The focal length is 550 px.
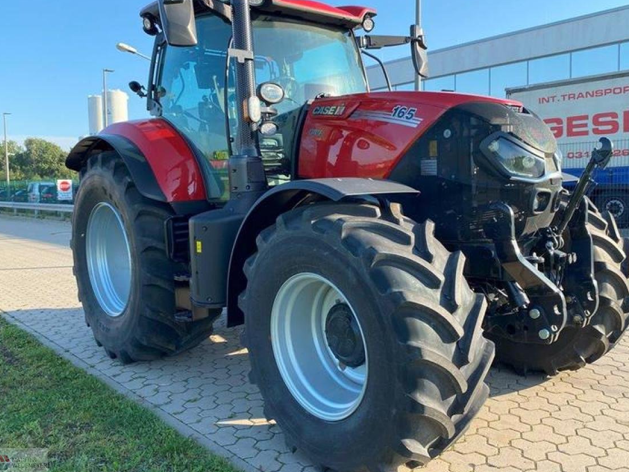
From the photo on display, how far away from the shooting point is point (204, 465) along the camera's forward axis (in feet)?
9.62

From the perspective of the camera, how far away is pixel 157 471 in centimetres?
290

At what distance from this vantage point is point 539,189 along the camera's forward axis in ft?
9.94

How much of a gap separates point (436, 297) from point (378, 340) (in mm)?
317

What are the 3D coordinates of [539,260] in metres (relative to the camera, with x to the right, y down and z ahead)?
(1.31, 0.14, 3.19)

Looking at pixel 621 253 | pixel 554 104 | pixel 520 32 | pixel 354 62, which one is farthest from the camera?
pixel 520 32

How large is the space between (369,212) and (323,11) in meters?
2.06

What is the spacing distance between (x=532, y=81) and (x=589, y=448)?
19.6 metres

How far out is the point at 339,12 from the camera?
4.18 meters

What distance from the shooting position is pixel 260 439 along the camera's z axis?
10.7ft

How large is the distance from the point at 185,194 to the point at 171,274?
61cm

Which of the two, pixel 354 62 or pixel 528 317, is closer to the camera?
pixel 528 317

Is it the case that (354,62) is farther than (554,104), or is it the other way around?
(554,104)

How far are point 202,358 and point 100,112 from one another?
20998mm

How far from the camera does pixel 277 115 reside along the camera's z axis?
387 cm

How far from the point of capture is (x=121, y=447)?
317 cm

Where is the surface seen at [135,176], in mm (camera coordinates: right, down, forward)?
(-1315, -441, 4110)

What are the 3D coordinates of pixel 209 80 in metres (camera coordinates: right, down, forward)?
(-0.79, -1.17, 4.16)

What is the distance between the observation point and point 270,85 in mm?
3540

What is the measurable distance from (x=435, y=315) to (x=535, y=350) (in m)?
1.94

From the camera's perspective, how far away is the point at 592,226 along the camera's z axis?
3.74 m

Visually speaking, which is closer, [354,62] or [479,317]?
[479,317]

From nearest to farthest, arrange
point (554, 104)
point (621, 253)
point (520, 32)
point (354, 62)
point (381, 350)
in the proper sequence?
1. point (381, 350)
2. point (621, 253)
3. point (354, 62)
4. point (554, 104)
5. point (520, 32)
